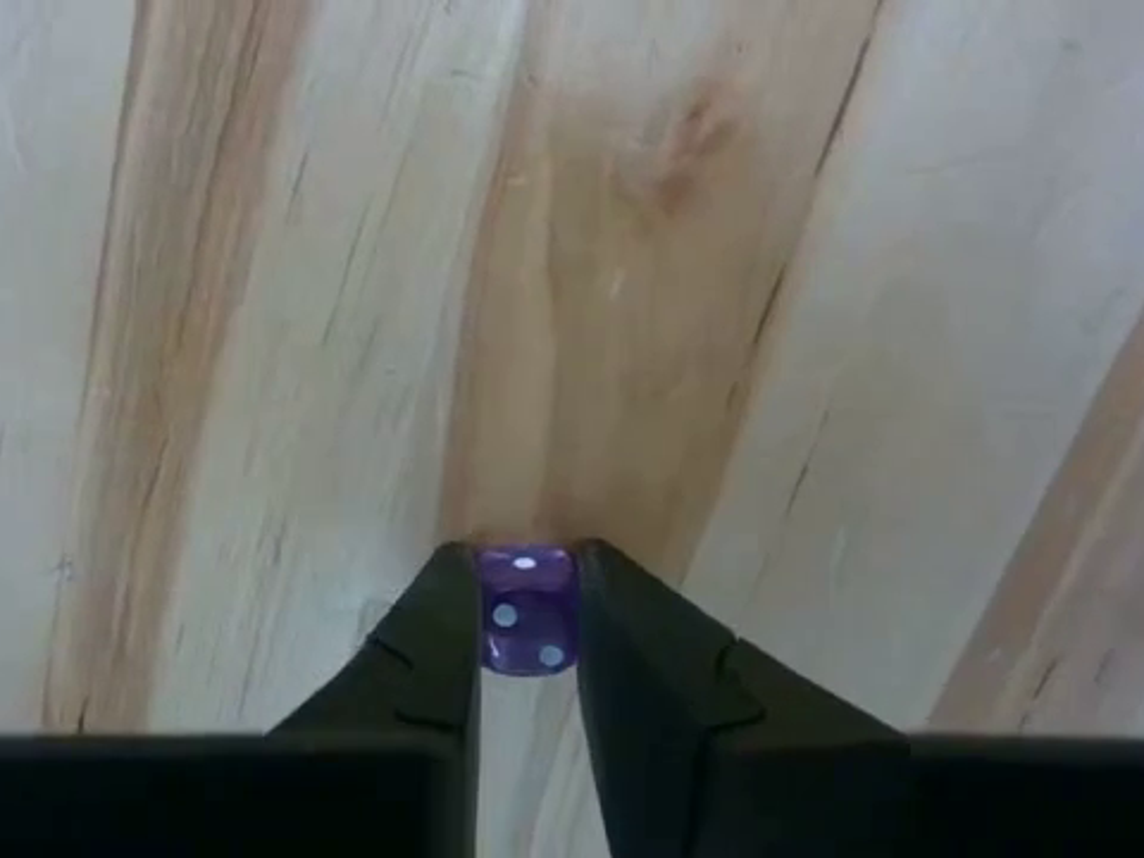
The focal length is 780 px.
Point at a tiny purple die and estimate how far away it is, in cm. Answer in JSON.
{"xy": [530, 582], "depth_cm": 10.3}
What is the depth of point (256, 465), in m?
0.107
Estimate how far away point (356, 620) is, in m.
0.115
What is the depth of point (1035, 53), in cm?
9.0
